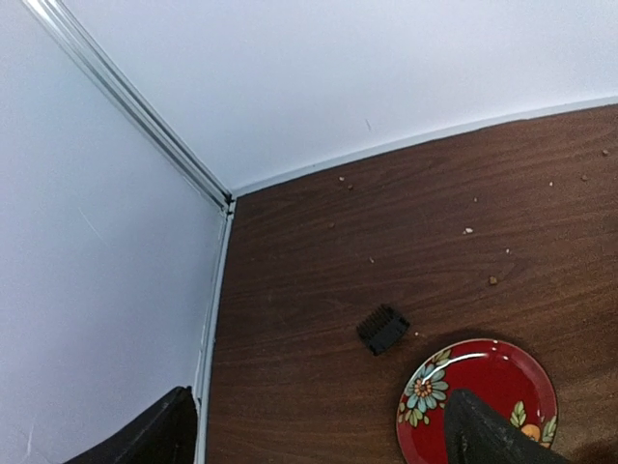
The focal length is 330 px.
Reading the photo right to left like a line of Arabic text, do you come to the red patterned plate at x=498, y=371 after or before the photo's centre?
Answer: before
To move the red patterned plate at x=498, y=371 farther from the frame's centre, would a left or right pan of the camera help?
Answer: left
